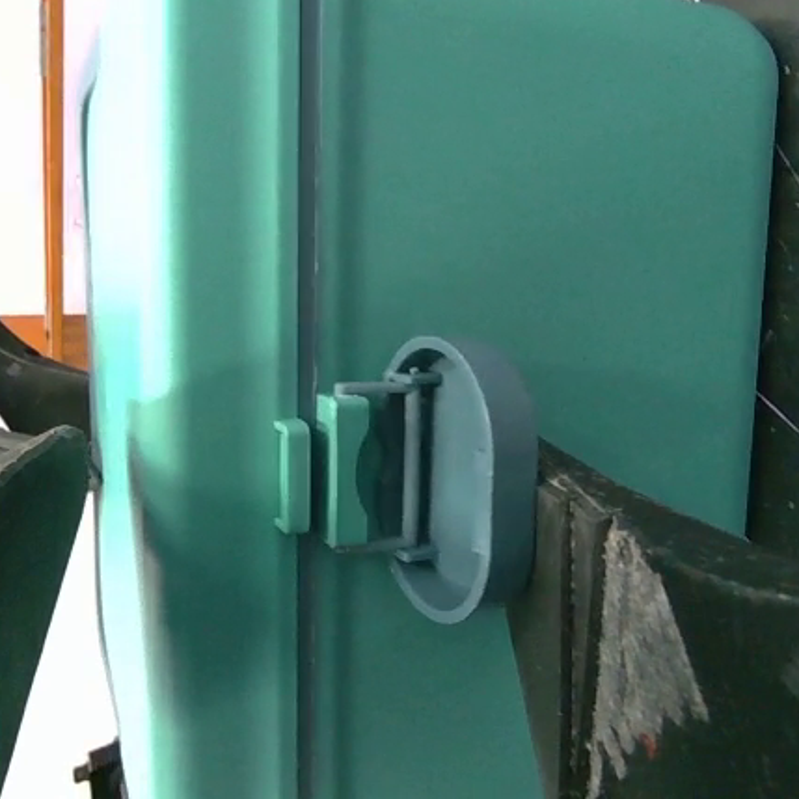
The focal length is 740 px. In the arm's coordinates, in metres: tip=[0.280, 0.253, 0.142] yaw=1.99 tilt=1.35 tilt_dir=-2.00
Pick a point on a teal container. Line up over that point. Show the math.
Teal container: pixel (369, 138)
Spot straight below the gripper: (283, 441)
Offset right in the picture ≈ 0.016 m
Offset up in the picture ≈ 0.058 m
Picture right, in the arm's axes = (cos(yaw), sin(yaw)) = (cos(1.99), sin(1.99)) = (-0.407, 0.913)
Picture up, in the arm's axes = (-sin(yaw), cos(yaw)) = (-0.913, -0.407)
Move = offset right × picture right + offset up × picture up = 0.016 × (-0.407, 0.913) + 0.058 × (-0.913, -0.407) = (-0.059, -0.009) m
New position = tip + move = (0.280, 0.253) + (-0.059, -0.009) = (0.221, 0.244) m
Length of the move = √((-0.059)² + (-0.009)²) = 0.060 m
Lined up before moving (within 0.02 m)? 0.060 ≥ 0.02, so no
